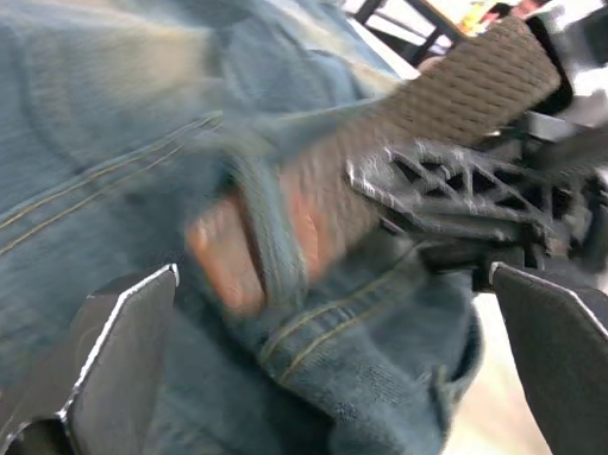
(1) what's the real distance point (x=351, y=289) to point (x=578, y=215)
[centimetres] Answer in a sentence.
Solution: The real-world distance between point (x=351, y=289) and point (x=578, y=215) is approximately 8.5 centimetres.
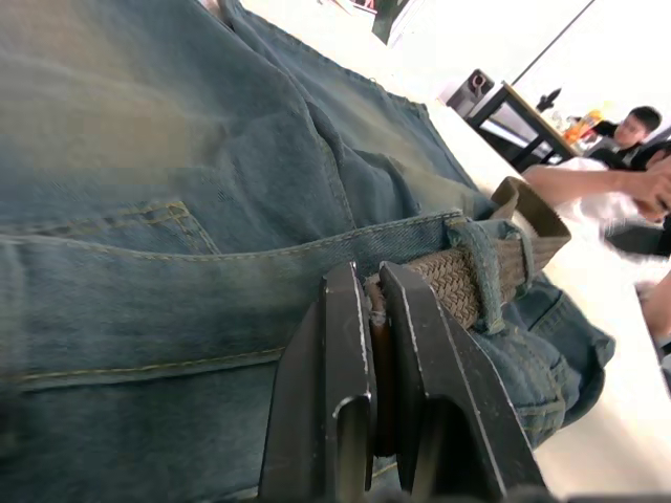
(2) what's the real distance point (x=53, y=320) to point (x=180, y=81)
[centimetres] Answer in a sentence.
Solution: The real-world distance between point (x=53, y=320) and point (x=180, y=81) is approximately 16.4 centimetres.
